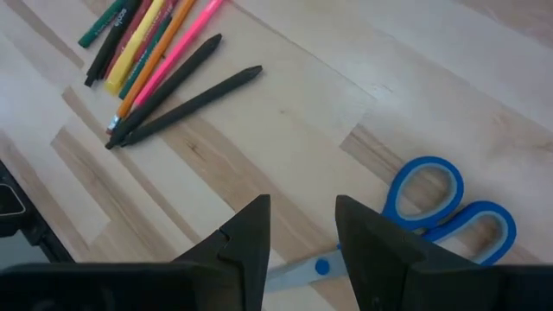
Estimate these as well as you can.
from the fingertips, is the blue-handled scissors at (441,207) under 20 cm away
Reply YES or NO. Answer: YES
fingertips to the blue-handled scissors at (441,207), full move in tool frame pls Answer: 9.2 cm right, 3.6 cm down, 5.8 cm forward
